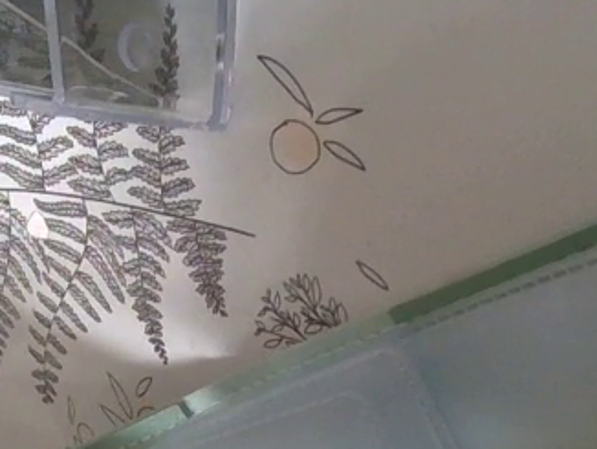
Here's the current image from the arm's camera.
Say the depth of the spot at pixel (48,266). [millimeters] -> approximately 146 millimeters
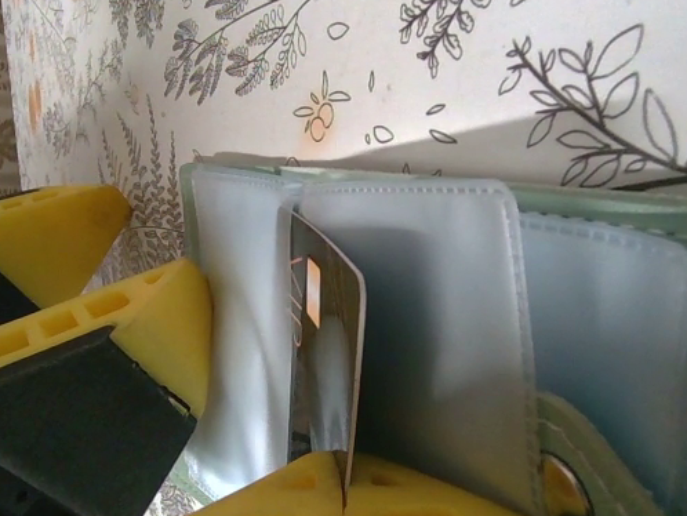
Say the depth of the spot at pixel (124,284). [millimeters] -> approximately 138 millimeters
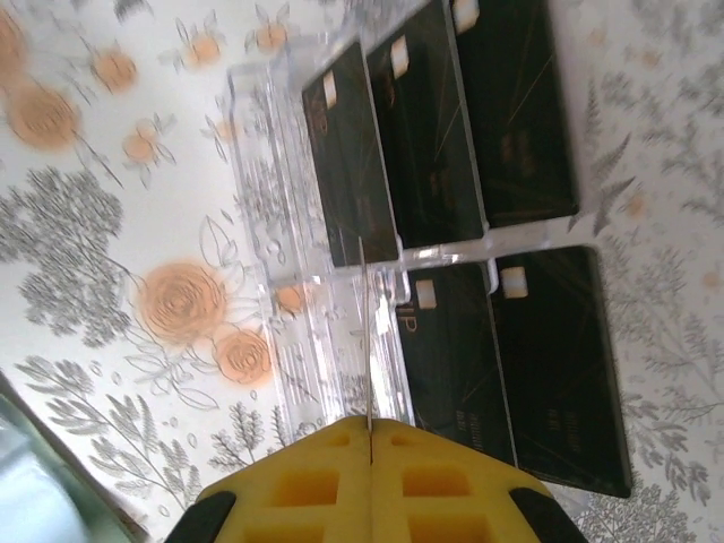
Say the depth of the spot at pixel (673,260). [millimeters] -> approximately 289 millimeters
